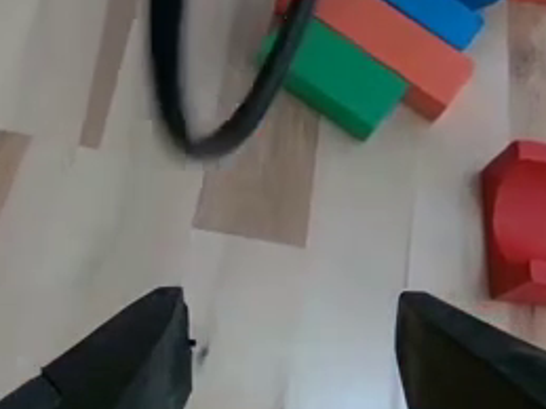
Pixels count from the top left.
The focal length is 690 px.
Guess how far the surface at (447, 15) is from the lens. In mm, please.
318 mm.
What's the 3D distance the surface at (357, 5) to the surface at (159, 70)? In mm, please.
94 mm.
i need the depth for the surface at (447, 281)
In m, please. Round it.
0.28 m.
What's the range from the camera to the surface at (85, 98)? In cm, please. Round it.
29 cm.
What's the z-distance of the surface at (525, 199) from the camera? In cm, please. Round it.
29 cm.
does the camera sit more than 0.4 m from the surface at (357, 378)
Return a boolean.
False
